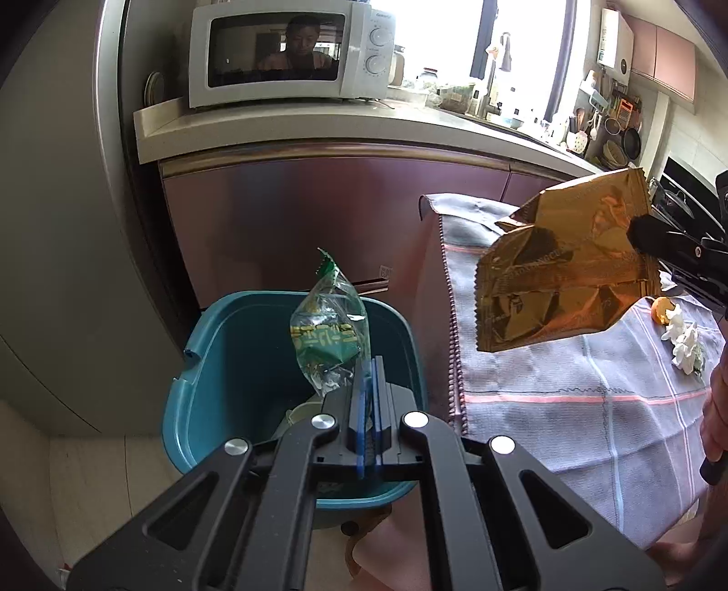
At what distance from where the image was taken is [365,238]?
1.815 ft

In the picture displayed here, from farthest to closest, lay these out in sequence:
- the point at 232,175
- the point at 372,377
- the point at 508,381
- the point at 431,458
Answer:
the point at 232,175, the point at 508,381, the point at 372,377, the point at 431,458

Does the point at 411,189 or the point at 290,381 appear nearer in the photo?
the point at 290,381

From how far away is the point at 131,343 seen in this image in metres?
0.383

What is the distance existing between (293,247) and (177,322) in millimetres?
285

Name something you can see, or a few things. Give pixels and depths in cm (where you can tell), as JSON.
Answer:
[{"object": "grey checked cloth", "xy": [568, 409], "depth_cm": 14.1}, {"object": "crinkled gold-brown snack bag", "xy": [568, 272]}, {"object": "open teal bin", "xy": [218, 363], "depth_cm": 23.6}, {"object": "microwave", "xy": [287, 50]}]

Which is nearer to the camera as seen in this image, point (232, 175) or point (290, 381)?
point (290, 381)

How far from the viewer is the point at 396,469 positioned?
6.5 centimetres

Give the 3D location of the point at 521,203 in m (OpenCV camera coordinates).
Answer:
(0.423, -0.244, 0.654)

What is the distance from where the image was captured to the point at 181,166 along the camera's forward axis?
12.71 inches

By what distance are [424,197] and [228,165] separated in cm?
29.6

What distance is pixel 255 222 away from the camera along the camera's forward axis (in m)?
0.443

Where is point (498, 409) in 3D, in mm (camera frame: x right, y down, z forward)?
(78, 69, 142)

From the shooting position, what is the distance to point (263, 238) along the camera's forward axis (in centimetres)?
47.0

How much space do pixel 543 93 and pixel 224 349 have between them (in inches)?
78.64

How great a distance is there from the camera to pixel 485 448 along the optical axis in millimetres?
67

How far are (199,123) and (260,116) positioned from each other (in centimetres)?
9.3

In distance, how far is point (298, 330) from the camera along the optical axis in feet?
0.340
